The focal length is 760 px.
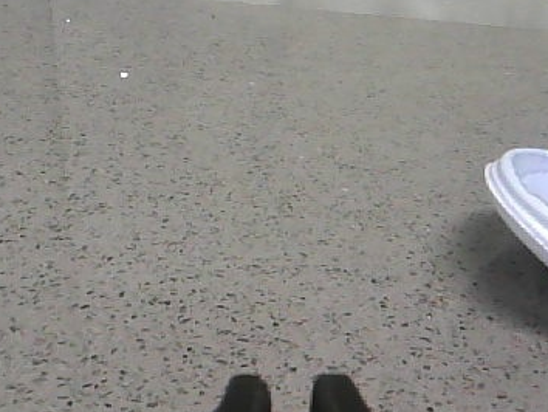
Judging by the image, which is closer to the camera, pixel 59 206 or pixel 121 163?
pixel 59 206

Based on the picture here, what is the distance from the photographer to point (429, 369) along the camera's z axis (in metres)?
0.233

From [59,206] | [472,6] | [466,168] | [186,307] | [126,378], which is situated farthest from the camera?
[472,6]

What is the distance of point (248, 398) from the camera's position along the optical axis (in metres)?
0.101

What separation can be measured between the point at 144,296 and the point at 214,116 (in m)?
0.159

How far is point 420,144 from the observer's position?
386 mm

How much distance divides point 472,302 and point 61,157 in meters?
0.186

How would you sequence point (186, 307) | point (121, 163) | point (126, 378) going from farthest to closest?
point (121, 163), point (186, 307), point (126, 378)

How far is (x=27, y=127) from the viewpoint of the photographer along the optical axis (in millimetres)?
362

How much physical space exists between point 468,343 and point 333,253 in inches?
2.49

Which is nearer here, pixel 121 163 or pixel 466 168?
pixel 121 163

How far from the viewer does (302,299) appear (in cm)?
26.0

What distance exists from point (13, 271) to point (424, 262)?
5.79 inches

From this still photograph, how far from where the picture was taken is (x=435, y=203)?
1.086 feet

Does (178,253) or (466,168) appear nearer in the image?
(178,253)

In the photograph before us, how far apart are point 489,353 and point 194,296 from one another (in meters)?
0.098

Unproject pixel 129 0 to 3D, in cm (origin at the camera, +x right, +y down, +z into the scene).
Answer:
(-10.7, -15.2, 57.3)

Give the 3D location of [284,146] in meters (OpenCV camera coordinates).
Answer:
(0.005, -0.029, 0.369)

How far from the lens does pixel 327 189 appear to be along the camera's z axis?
333mm

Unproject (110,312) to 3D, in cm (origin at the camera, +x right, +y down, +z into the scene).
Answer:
(-5.2, 3.4, 24.4)

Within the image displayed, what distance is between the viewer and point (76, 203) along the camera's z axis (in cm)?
30.3

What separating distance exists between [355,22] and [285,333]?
1.281 ft

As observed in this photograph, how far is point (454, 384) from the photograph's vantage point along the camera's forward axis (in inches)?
8.97
